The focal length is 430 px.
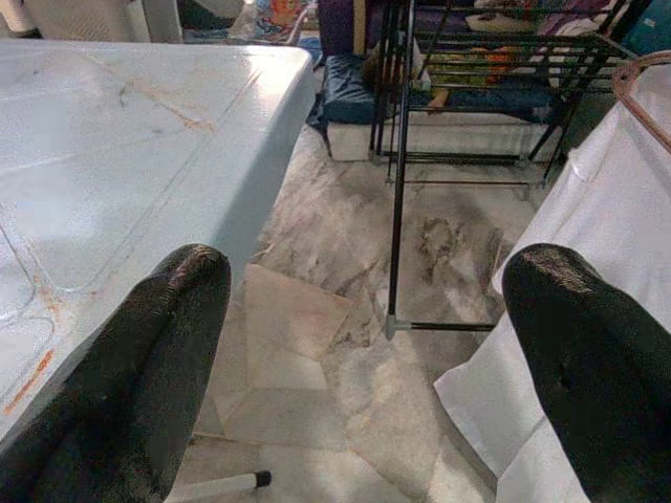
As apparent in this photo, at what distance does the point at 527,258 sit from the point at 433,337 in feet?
3.274

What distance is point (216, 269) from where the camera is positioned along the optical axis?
9.2 cm

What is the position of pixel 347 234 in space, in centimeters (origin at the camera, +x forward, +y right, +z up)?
(134.0, 2.9, 5.4)

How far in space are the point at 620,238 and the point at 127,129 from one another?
1.533 ft

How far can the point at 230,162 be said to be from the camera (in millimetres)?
233

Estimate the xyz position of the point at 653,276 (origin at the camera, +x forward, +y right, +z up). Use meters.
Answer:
(0.432, 0.321, -0.025)

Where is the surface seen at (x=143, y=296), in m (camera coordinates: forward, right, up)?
(0.074, -0.034, -0.008)

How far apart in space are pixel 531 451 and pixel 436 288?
0.568 meters

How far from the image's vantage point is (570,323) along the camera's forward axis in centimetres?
7.6

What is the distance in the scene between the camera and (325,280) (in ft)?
3.921

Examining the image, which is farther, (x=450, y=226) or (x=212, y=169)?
(x=450, y=226)

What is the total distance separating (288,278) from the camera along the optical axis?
3.939 feet

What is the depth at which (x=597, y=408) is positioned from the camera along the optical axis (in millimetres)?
69

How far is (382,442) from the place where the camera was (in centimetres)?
85.9

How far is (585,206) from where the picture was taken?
46.2 centimetres

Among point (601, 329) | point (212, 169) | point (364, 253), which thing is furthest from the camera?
point (364, 253)

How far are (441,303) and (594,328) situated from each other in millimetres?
1088

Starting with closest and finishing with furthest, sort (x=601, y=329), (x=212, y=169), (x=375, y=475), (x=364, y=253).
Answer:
(x=601, y=329) → (x=212, y=169) → (x=375, y=475) → (x=364, y=253)

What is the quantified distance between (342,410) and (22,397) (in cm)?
84.7

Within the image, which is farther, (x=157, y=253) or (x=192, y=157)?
(x=192, y=157)

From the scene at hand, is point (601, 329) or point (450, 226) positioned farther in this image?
point (450, 226)

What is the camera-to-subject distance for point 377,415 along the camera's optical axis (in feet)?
2.955

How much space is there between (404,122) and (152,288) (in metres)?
0.848
